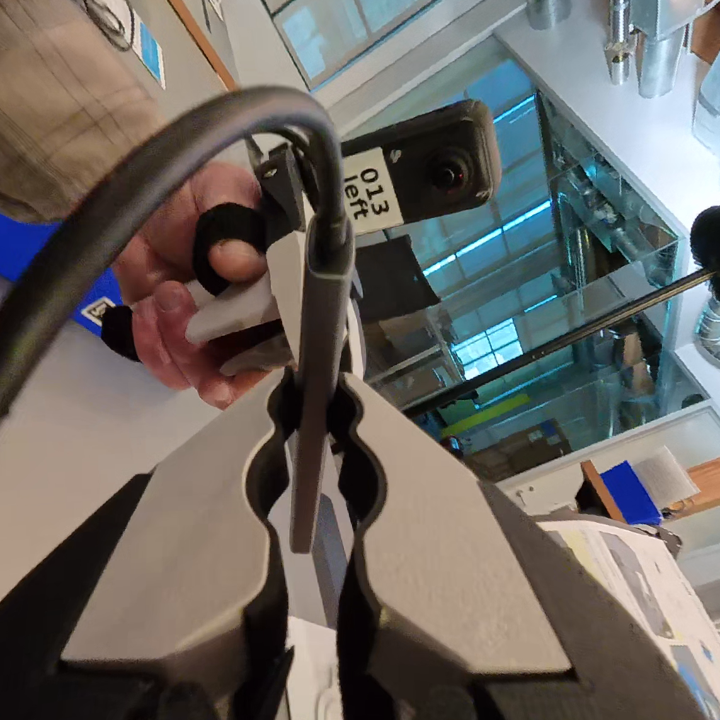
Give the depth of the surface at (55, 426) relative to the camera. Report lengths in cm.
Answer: 35.9
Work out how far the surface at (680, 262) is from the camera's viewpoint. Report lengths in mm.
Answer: 3564
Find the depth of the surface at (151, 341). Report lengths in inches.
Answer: 8.9
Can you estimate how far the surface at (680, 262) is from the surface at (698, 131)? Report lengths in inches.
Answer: 30.6
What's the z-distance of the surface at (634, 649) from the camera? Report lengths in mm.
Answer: 65
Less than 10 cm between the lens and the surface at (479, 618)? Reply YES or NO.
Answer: YES
